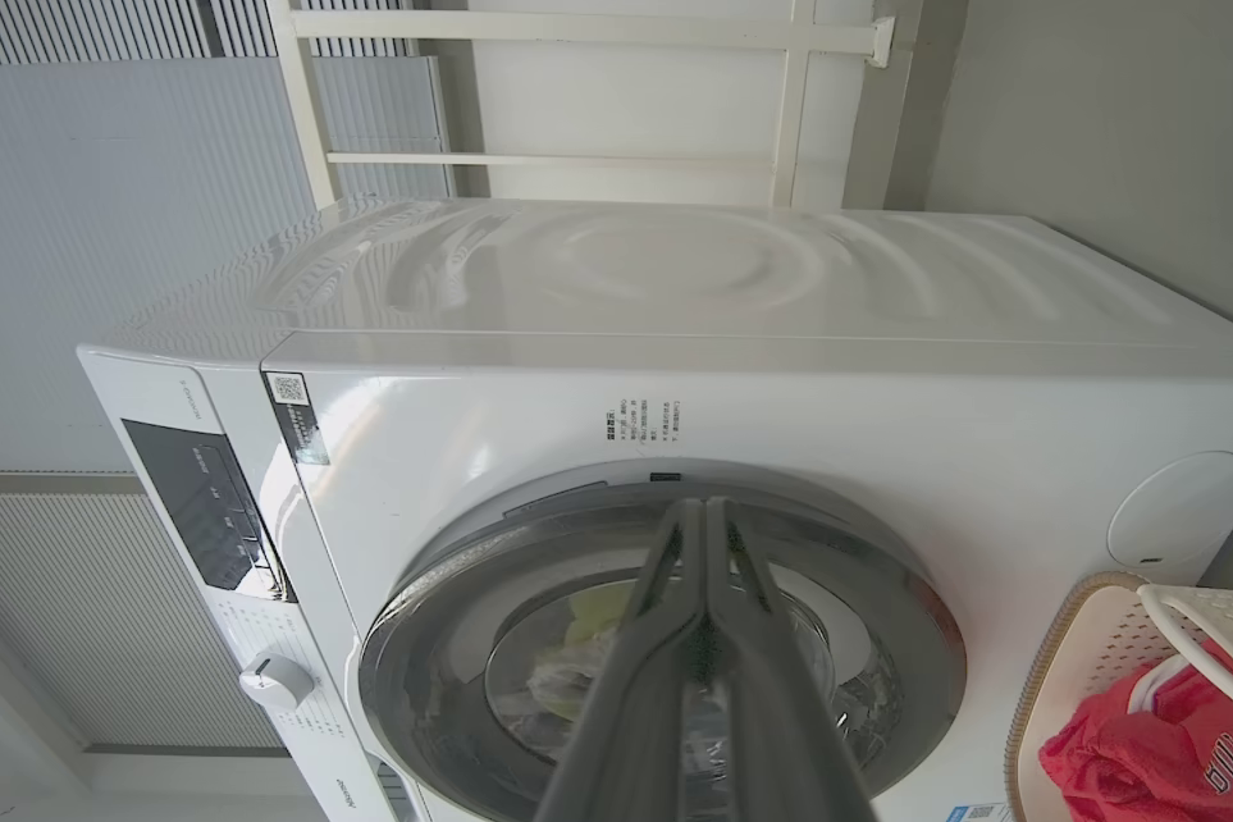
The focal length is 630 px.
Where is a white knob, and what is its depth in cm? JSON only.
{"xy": [273, 677], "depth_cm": 49.0}
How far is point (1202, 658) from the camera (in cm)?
34.1
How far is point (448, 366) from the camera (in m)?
0.360
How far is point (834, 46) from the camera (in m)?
0.890
